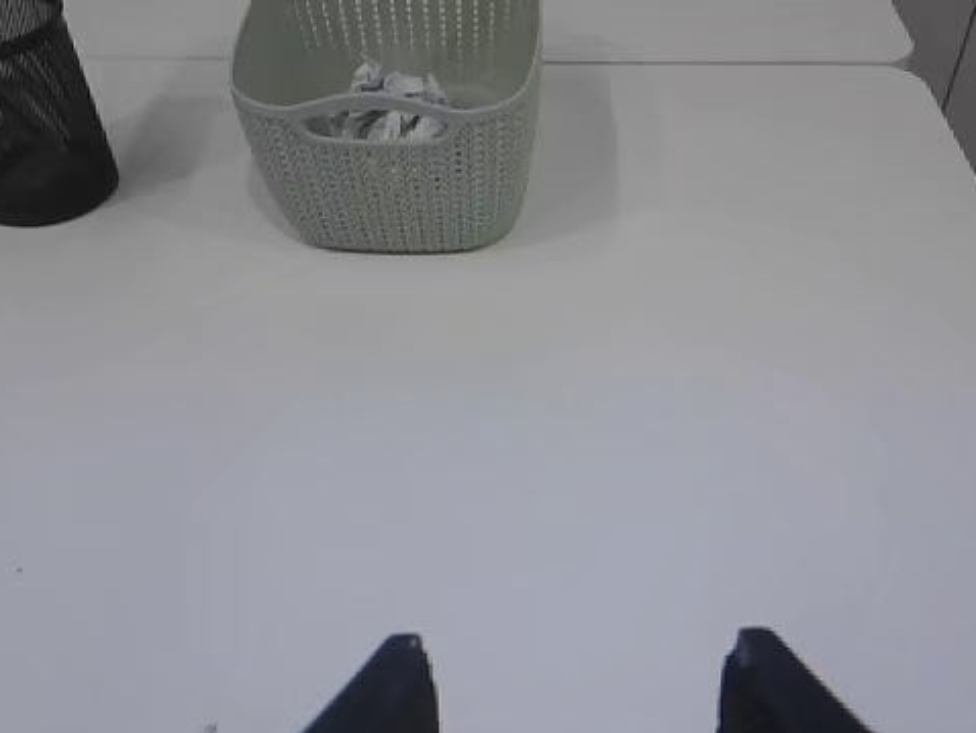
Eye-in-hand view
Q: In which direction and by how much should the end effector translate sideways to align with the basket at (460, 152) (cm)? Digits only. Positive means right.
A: -4.6
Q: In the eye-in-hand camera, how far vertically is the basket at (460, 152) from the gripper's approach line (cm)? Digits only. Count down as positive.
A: -0.4
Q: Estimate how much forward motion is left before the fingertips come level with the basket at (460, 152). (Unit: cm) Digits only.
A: 40.7
